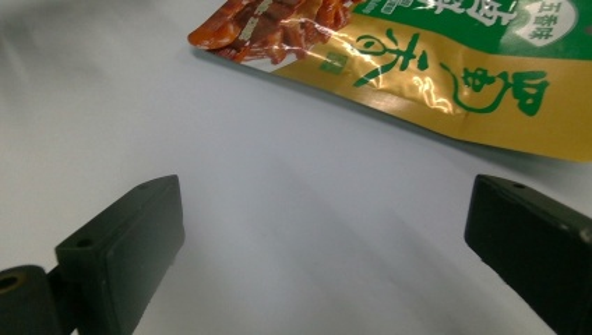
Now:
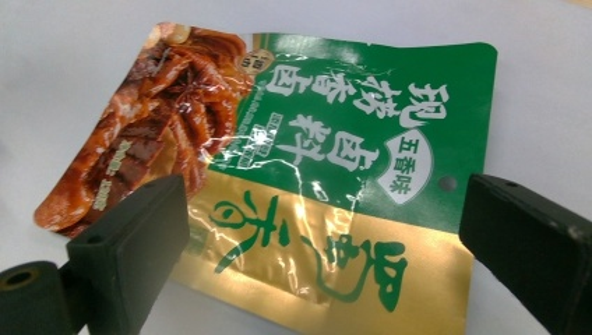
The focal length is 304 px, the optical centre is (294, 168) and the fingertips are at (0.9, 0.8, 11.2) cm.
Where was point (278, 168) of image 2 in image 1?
[420, 14]
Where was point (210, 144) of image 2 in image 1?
out of view
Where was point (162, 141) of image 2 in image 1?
out of view
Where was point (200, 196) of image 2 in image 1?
[344, 30]
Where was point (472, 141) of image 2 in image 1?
out of view
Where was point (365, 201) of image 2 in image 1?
[502, 46]
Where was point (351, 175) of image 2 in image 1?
[488, 28]
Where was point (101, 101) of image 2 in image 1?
out of view
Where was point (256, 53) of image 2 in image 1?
out of view
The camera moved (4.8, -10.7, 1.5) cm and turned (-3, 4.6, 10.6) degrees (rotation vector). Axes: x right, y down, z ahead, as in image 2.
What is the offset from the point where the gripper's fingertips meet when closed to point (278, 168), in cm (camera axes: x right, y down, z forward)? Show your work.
Match in image 1: (420, 14)
Lens distortion: small
Without the rotation = (420, 14) rotated by (3, -4.6, -10.6) degrees = (364, -21)
Shift in y = -21 - 168 = -189 px
Pixels from centre = -21 - 168 = -189 px
Depth = (focal length * move down - pixels from centre * move ahead) / shift = (304 * (-10.7) - (-189) * 1.5) / (-189) = (-3252.8 - (-283.5)) / (-189) = -2969.3 / (-189) = 15.7 cm
Right of the camera = (x - centre x) * depth / focal length = (278 - 294) * 15.7 / 304 = -0.8 cm
Down from the camera = (y - centre y) * depth / focal length = (168 - 168) * 15.7 / 304 = 0.0 cm
From the fingertips = (right, down, depth) - fingertips = (-0.8, 0.0, 15.7) - (0.9, 0.8, 11.2) = (-1.7, -0.8, 4.5) cm
Between the fingers? no
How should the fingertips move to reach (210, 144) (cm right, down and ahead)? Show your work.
Match in image 1: out of view, so can't triangulate
Depth ≈ 16.8 cm
Right of the camera = (x - centre x) * depth / focal length = (210 - 294) * 16.8 / 304 = -4.6 cm
Down from the camera = (y - centre y) * depth / focal length = (144 - 168) * 16.8 / 304 = -1.3 cm
From the fingertips = (right, down, depth) - fingertips = (-4.6, -1.3, 16.8) - (0.9, 0.8, 11.2) = (-5.5, -2.1, 5.6) cm
Between the fingers? no
